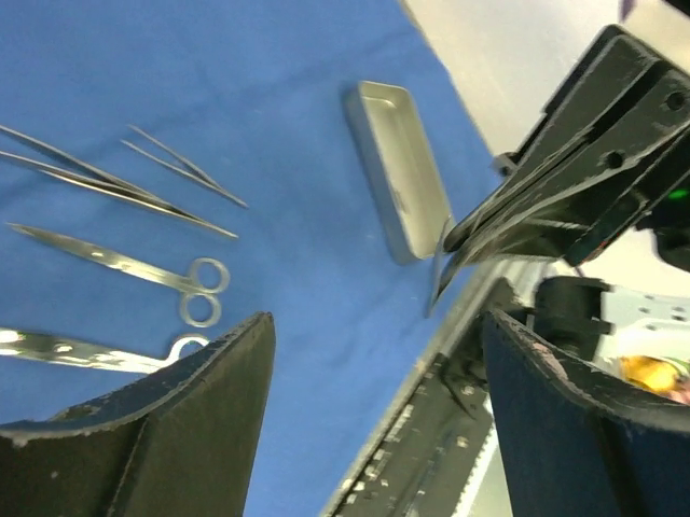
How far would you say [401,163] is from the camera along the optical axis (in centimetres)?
54.3

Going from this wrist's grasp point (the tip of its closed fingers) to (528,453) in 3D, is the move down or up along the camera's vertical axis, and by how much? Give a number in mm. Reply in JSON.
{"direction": "down", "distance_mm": 23}

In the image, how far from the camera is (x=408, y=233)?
0.477m

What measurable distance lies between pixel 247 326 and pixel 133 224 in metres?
0.243

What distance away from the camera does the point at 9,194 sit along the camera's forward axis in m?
0.292

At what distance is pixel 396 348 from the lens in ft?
1.499

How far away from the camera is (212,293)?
0.355 m

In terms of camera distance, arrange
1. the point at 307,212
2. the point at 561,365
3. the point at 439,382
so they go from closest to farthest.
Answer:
the point at 561,365
the point at 307,212
the point at 439,382

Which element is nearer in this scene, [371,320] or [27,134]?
[27,134]

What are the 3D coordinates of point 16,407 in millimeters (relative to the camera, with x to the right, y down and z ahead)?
(-179, 82, 268)

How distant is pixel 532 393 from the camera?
94 millimetres

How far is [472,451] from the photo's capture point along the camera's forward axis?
48.9 centimetres

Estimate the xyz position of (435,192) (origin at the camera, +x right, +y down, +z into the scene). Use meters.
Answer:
(0.106, -0.077, 0.537)

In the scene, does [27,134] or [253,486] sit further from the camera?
[253,486]

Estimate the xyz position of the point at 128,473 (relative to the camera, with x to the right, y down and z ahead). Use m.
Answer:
(-0.029, 0.029, 0.064)

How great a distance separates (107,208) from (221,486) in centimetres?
27.4

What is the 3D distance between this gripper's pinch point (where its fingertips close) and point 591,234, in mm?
148

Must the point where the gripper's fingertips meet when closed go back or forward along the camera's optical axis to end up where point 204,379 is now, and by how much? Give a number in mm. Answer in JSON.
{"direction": "back", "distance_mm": 58}

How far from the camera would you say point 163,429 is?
0.242 feet

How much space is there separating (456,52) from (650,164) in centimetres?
55.1

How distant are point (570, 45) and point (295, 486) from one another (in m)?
0.616

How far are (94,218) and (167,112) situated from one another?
4.14 inches

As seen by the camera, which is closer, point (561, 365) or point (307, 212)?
point (561, 365)

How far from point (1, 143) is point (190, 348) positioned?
0.170 meters

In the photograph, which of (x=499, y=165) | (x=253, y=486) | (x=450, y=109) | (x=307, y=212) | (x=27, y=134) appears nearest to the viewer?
(x=499, y=165)

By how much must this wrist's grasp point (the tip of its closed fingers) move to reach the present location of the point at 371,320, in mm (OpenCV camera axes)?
(16, 40, 297)

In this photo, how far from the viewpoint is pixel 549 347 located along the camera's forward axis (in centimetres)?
10.2
